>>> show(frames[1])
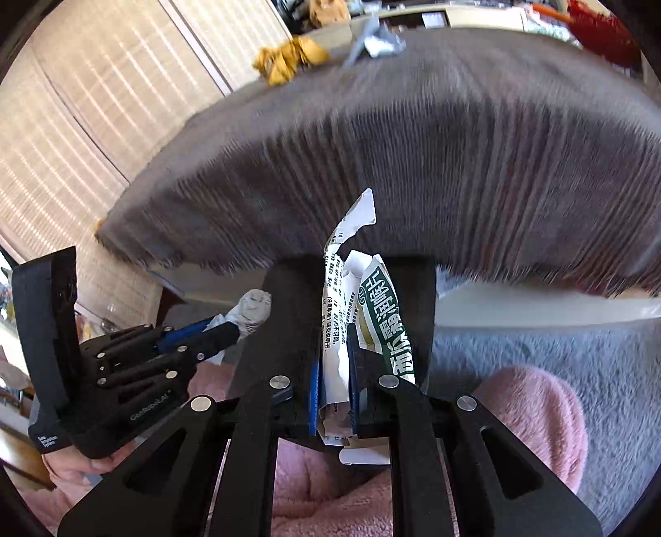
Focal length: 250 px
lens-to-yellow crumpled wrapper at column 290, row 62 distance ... 23.6cm
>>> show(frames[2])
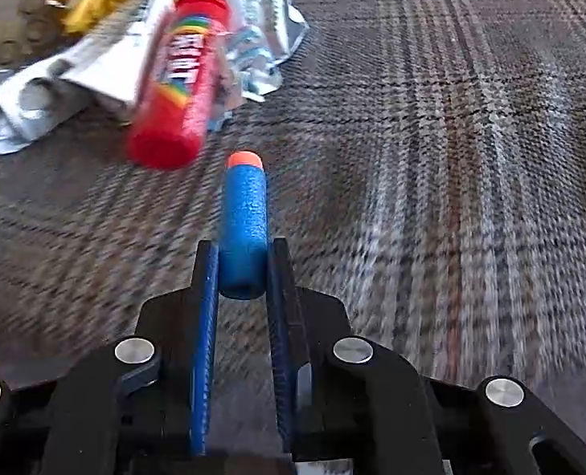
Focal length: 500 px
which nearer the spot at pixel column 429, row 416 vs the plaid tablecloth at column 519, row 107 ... the spot at pixel column 429, row 416
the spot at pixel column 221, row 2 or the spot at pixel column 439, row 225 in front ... the spot at pixel column 439, row 225
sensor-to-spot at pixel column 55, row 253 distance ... 18.2cm
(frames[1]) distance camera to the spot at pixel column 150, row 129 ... 59.7cm
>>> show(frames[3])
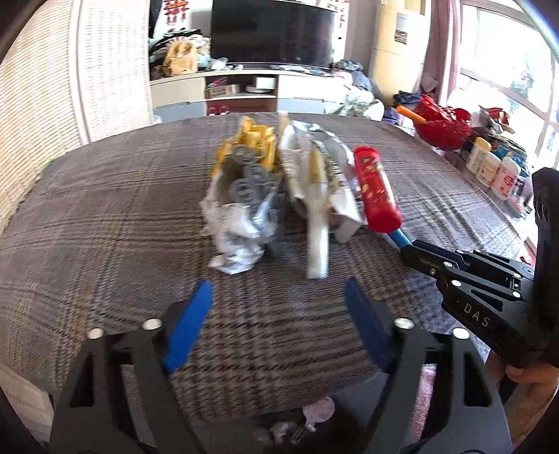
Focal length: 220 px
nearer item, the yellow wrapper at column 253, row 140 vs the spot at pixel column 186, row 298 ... the spot at pixel column 186, row 298
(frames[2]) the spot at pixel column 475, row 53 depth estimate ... 24.0cm
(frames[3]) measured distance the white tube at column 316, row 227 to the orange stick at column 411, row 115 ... 54.2cm
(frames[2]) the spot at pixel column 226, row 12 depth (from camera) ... 22.3cm
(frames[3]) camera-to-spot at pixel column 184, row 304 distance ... 8.2cm
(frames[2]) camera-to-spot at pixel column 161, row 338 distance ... 8.6cm
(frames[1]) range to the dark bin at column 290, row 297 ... 27.0cm
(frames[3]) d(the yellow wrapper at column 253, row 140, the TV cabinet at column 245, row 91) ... 151.3cm
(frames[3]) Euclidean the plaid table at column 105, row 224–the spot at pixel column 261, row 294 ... 17.8cm
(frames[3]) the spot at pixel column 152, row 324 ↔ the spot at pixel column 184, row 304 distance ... 1.9cm
